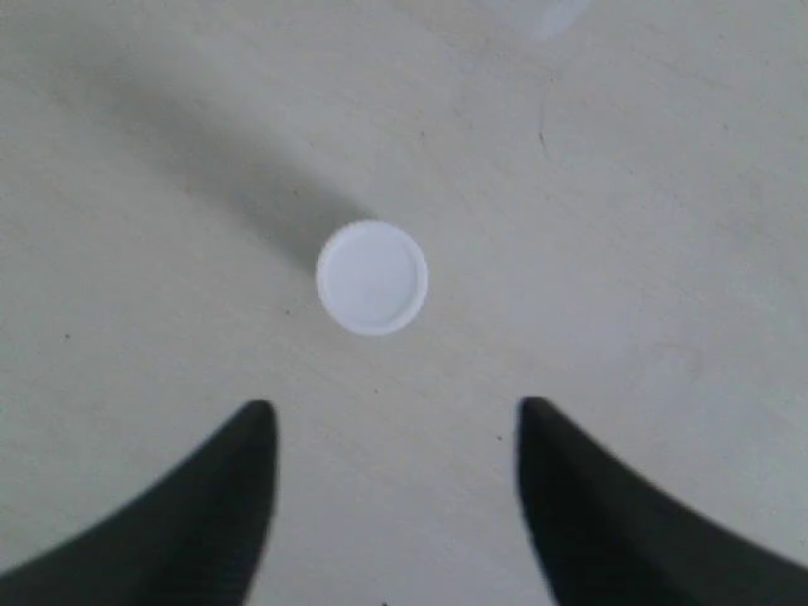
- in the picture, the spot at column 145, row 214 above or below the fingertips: above
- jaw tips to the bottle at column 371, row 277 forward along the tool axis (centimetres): 8.4
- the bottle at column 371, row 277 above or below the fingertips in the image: above
